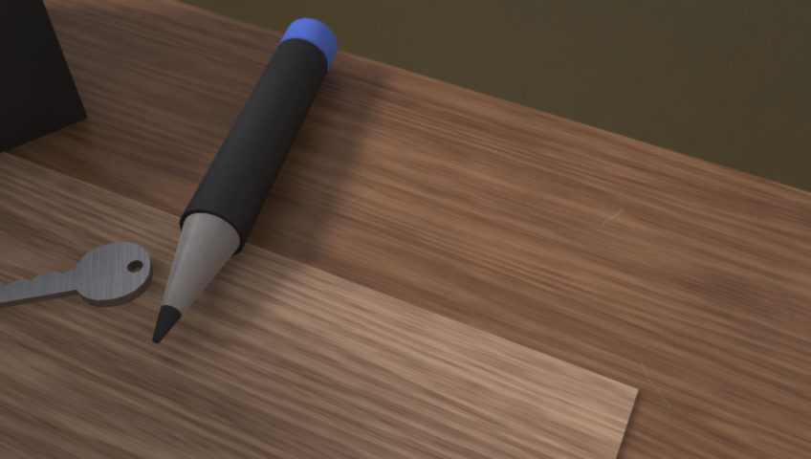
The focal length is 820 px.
1. How far is the spot at pixel (x=526, y=299) located from the key @ (x=89, y=279)?
A. 210 mm
B. 110 mm
C. 403 mm
D. 774 mm
B.
2. How far is the key @ (x=89, y=279) from me, looking through this camera?
A. 44 mm
B. 95 mm
C. 443 mm
D. 205 mm
D.
3. quick q: the spot at pixel (x=784, y=452) farther from cam than the spot at pixel (x=301, y=259)?
A. No
B. Yes
A.
4. Does the spot at pixel (x=308, y=458) lie farther from the camera than the spot at pixel (x=16, y=24)?
A. No
B. Yes
A.
5. Estimate depth: the marker @ (x=247, y=165).
A. 61 mm
B. 141 mm
C. 213 mm
D. 93 mm
C.
6. Looking at this photo, what's the depth of the spot at pixel (x=762, y=222)?
A. 138 mm
B. 221 mm
B.
